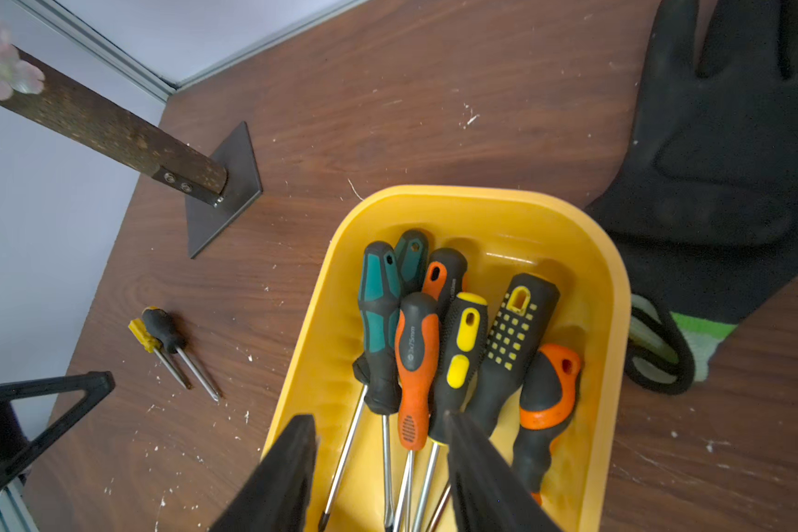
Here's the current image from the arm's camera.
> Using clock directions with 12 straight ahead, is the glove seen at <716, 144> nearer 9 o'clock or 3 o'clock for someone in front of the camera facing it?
9 o'clock
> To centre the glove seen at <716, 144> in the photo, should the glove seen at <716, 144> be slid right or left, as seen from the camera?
left
